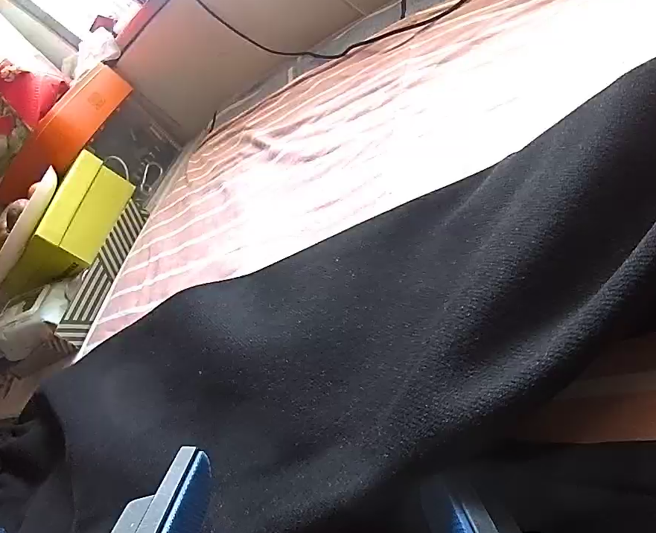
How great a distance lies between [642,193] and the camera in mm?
84

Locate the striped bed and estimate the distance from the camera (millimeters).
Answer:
(389, 139), 271 millimeters

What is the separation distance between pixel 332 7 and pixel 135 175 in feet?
1.275

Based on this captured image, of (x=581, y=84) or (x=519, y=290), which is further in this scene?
(x=581, y=84)

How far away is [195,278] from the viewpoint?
1.096ft

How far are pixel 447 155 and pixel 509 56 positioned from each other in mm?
95

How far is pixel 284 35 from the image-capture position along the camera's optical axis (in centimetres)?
59.0

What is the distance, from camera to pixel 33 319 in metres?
0.498

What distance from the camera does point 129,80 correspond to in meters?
0.689

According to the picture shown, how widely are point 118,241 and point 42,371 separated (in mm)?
233

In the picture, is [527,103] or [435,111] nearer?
[527,103]

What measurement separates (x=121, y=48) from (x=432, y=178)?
2.170ft

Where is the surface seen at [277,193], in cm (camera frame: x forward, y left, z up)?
(32.5, 3.6, 5.3)

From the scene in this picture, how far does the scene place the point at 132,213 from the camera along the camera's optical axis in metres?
0.598

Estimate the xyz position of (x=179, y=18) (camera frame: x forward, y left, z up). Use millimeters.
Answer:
(592, 213, 382)

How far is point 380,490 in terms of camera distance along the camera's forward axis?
9.0 centimetres

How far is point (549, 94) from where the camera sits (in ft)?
0.660

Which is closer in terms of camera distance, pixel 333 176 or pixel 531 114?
pixel 531 114
